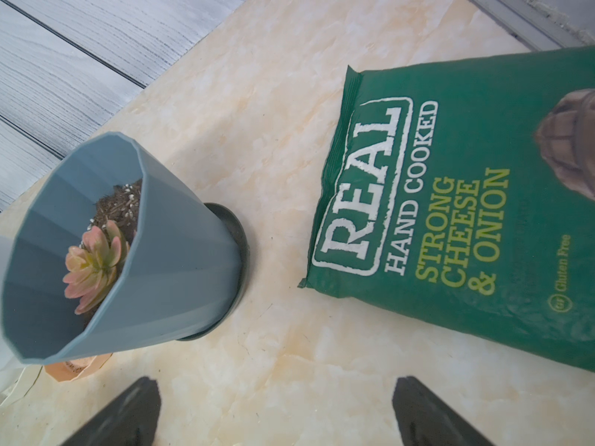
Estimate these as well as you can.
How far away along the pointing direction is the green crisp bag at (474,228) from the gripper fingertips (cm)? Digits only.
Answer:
6.9
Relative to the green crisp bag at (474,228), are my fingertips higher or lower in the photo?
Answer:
lower
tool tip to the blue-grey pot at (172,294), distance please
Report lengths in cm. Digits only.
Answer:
8.8
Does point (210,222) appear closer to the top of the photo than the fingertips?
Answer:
yes
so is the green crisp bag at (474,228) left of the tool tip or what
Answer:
no
